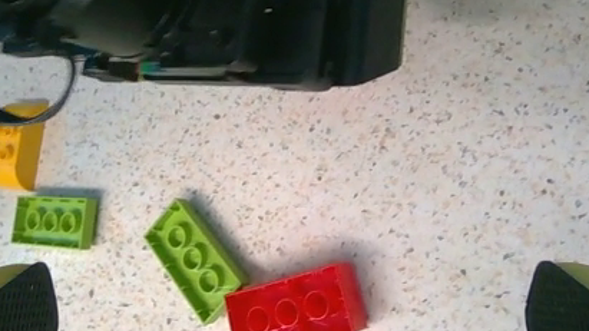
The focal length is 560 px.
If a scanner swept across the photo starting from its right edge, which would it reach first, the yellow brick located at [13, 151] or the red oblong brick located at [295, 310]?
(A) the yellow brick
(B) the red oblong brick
B
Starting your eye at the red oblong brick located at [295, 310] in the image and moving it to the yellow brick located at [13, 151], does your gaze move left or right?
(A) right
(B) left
B
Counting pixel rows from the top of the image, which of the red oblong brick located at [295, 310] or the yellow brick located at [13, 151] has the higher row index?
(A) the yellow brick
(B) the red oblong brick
B
